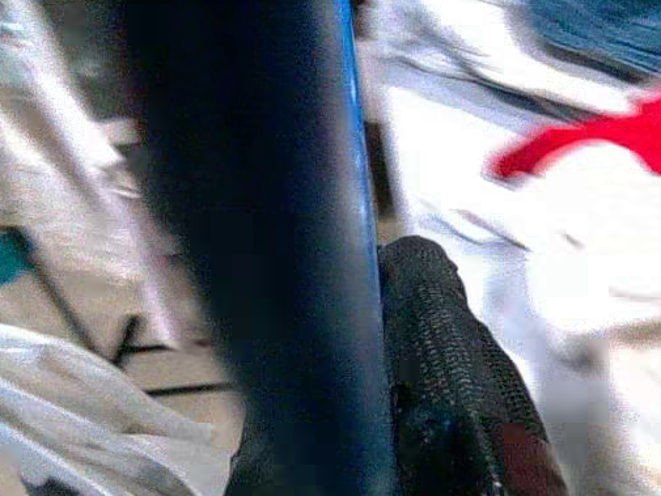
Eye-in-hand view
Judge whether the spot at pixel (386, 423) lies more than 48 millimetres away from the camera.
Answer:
Yes.
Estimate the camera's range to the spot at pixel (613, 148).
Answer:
24.7 centimetres.
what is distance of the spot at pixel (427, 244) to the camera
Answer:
8.6 centimetres.
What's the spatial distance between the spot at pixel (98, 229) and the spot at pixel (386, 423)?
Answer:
83.7 centimetres.
